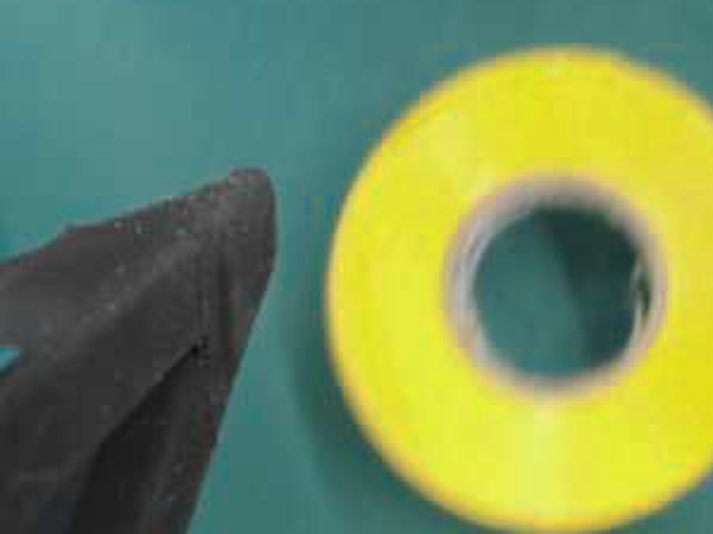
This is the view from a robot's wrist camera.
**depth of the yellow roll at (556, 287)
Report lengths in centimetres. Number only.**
26.2

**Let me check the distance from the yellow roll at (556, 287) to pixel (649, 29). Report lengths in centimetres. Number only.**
4.9

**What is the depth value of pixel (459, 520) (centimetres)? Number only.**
26.1

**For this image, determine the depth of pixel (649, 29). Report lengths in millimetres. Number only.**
264

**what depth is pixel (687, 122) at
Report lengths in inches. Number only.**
9.6

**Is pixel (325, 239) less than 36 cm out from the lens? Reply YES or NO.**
YES

